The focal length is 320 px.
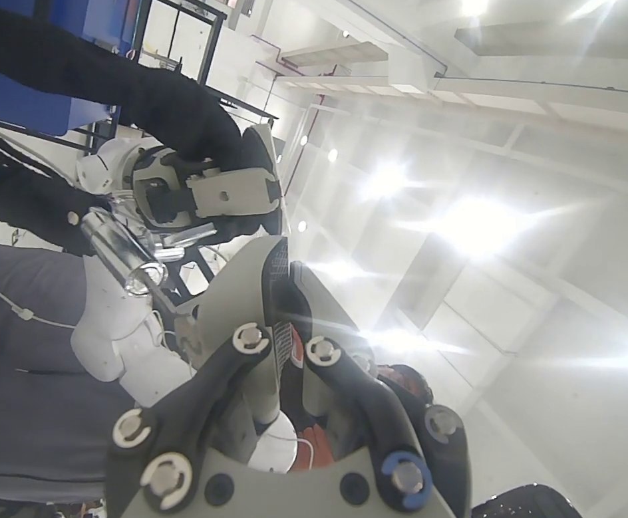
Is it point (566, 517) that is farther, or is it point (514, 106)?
point (514, 106)

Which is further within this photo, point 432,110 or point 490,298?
point 432,110

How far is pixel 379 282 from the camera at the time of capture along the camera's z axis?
252.70 inches

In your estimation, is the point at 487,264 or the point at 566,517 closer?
the point at 566,517

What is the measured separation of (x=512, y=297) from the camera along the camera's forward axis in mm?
4650

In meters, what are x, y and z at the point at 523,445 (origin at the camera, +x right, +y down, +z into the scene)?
(2.928, 2.588, 4.311)

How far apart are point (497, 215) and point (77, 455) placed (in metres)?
5.559

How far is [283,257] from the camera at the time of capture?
0.126m

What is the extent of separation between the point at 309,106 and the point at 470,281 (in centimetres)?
554.3

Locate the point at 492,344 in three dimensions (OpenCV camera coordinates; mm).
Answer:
(2669, 1281, 4778)

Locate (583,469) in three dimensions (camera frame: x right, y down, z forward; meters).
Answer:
(3.391, 2.625, 3.773)

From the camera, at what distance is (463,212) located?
209.08 inches

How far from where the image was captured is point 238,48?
6.479 m

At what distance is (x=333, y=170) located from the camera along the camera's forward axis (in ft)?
24.491

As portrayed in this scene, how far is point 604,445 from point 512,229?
9.749 ft

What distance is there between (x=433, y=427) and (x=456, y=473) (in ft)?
0.034

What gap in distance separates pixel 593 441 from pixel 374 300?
3.775m

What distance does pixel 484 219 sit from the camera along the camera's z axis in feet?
16.615

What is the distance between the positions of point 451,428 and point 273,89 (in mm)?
8283

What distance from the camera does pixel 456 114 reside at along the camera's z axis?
552.8 centimetres

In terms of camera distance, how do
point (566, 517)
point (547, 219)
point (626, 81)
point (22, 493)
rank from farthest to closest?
point (547, 219) > point (626, 81) > point (22, 493) > point (566, 517)

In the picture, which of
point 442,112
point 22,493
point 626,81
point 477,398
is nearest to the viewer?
point 22,493

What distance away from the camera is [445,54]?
17.946 feet
